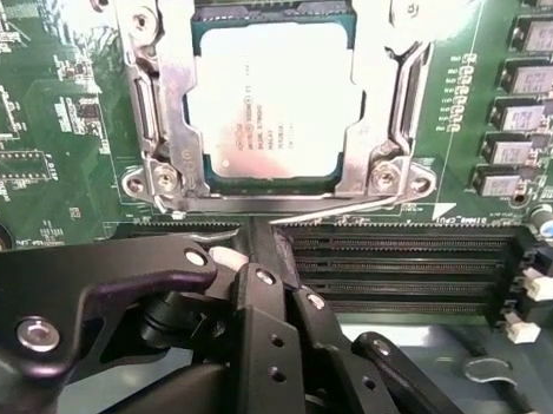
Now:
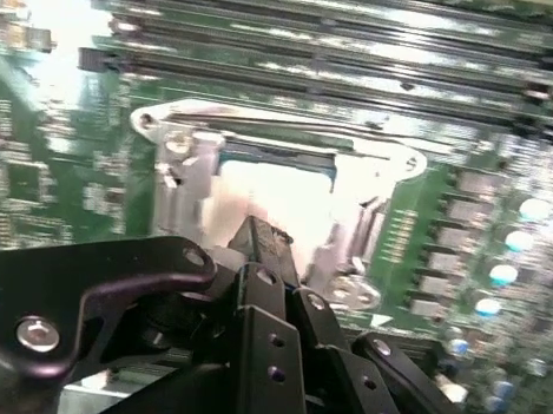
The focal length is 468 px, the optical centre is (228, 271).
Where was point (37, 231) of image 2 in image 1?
[18, 168]
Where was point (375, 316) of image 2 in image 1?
[435, 206]
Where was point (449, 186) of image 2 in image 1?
[524, 5]
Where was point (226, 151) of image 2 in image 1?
[204, 20]
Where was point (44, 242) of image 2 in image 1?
[29, 179]
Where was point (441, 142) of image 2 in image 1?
out of view
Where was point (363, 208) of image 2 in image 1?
[400, 62]
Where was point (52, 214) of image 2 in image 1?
[27, 144]
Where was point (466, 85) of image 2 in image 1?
out of view
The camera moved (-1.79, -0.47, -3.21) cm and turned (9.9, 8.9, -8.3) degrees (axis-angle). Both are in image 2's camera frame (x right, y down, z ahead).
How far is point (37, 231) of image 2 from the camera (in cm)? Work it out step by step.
In image 1: (18, 168)
Lens distortion: small
Without the rotation = (18, 168) rotated by (-9.9, -8.9, 8.3) degrees = (-56, 209)
Parallax in x = -56 - 37 = -93 px
Pixels from centre = -56 - 228 = -284 px
Depth = (focal length * move right - pixels from centre * move ahead) / parallax = (468 * (-1.79) - (-284) * (-3.21)) / (-93) = (-837.72 - 911.64) / (-93) = -1749.36 / (-93) = 18.8 cm
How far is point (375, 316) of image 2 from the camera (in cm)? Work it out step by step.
In image 1: (435, 206)
Lens distortion: small
Without the rotation = (435, 206) rotated by (-9.9, -8.9, 8.3) degrees = (354, 312)
Parallax in x = 354 - 375 = -21 px
Pixels from centre = 354 - 228 = 126 px
Depth = (focal length * move right - pixels from centre * move ahead) / parallax = (468 * (-1.79) - 126 * (-3.21)) / (-21) = (-837.72 - (-404.46)) / (-21) = -433.26 / (-21) = 20.6 cm
